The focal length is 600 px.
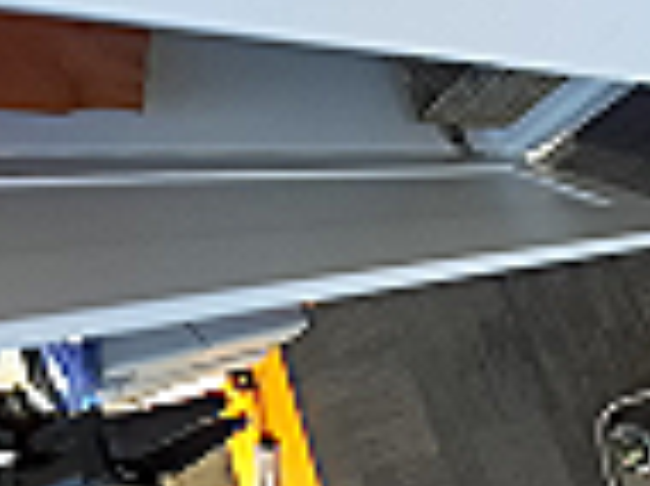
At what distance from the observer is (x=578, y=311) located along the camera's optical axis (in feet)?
3.36

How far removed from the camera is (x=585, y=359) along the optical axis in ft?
3.32

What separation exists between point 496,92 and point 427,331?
2.143 feet

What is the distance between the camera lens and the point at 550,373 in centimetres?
108.1

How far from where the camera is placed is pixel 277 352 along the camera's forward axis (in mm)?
2057

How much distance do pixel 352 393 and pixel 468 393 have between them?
0.49 meters

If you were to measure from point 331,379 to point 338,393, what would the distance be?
4.9cm

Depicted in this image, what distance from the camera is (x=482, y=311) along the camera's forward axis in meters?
1.23

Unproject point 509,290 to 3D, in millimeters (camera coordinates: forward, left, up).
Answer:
(1160, -371, -96)

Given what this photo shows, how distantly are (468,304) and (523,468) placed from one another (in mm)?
352

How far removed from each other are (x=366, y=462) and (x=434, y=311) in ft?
1.82

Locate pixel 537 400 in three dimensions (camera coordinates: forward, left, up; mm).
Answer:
(1110, -412, -306)

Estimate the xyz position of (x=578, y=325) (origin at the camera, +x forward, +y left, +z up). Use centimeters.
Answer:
(102.5, -45.6, -14.8)

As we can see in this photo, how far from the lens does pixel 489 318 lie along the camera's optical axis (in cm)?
121.4

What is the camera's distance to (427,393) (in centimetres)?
140.3

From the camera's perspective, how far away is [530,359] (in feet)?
3.67

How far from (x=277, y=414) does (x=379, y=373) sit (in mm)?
572

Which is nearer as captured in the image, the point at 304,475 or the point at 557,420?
the point at 557,420

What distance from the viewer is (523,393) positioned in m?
1.14
